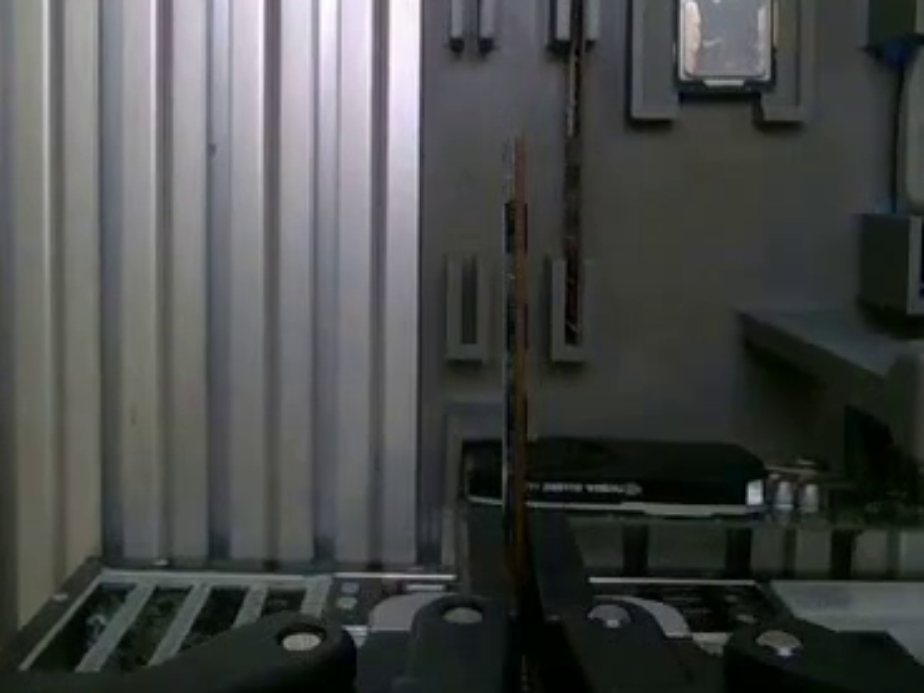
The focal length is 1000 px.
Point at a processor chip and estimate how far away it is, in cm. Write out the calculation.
Position in the image: (724, 23)
Opposite edges: (679, 38), (774, 38)
Span in pixels = 774 − 679 = 95 px
True span ≈ 3.3 cm
Depth = focal length × true span ÷ span in pixels = 1000 × 3.3 ÷ 95 = 34.7 cm
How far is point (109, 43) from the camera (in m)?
0.36
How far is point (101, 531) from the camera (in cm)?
37.0
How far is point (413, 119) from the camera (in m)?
0.36
